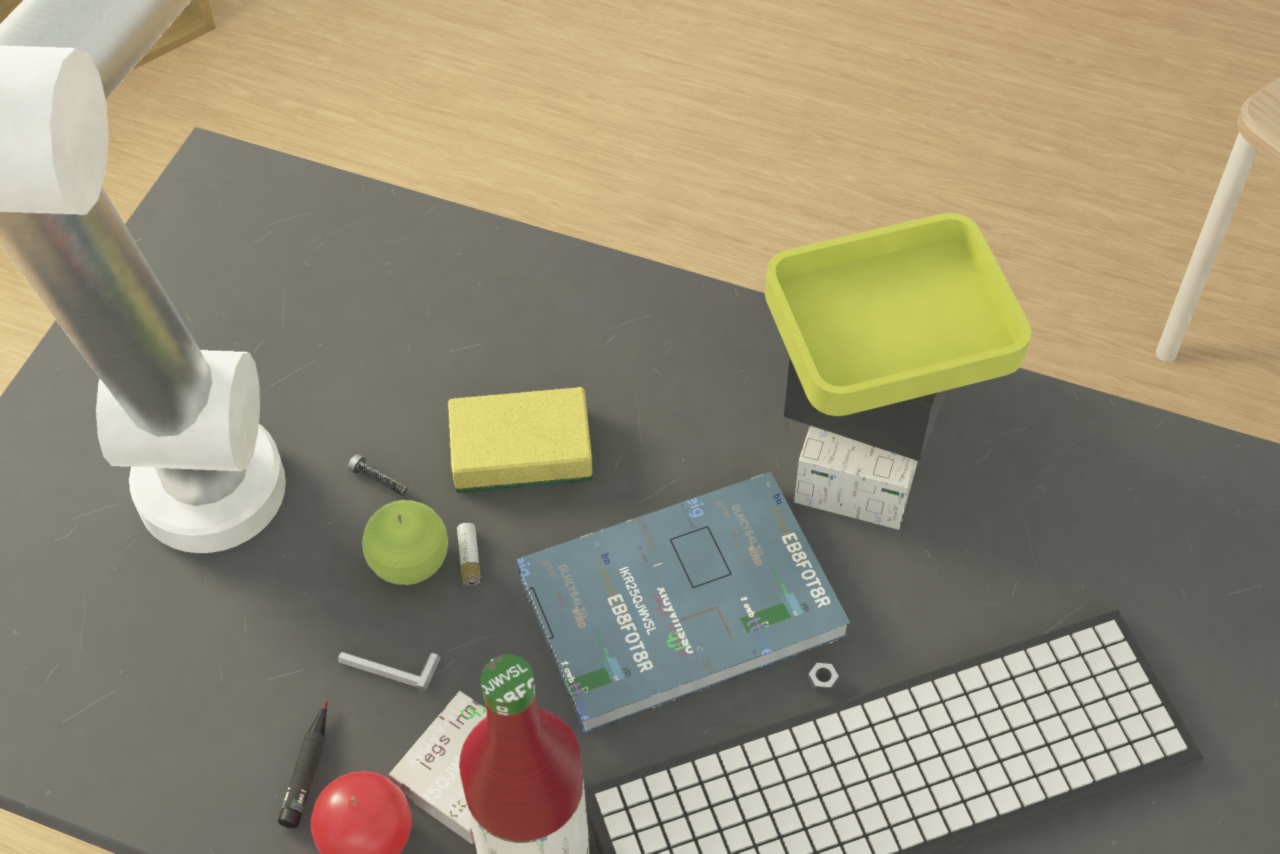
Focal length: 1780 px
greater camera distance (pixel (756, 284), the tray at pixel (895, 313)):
Pixel (756, 284).
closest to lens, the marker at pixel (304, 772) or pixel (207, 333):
The marker at pixel (304, 772).
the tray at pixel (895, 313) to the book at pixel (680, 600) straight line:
27cm.
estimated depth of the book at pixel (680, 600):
136cm.
